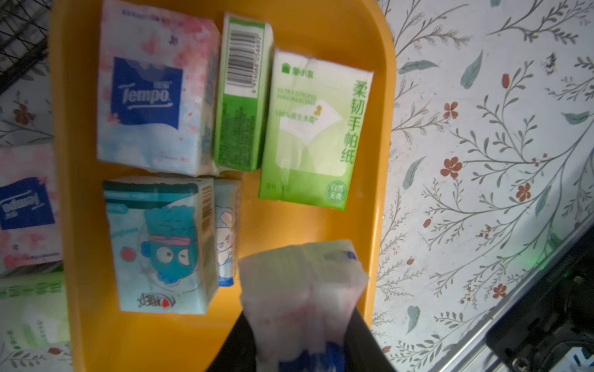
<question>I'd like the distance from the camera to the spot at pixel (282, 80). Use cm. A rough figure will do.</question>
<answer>10</answer>
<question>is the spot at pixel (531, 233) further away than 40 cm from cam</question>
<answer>No.</answer>
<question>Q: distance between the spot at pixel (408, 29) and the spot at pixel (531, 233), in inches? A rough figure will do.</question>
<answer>8</answer>
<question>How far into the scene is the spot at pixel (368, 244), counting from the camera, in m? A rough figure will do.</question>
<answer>0.12</answer>
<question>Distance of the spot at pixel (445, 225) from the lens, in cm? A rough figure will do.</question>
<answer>19</answer>
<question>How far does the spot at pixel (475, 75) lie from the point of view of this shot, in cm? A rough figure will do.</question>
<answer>18</answer>
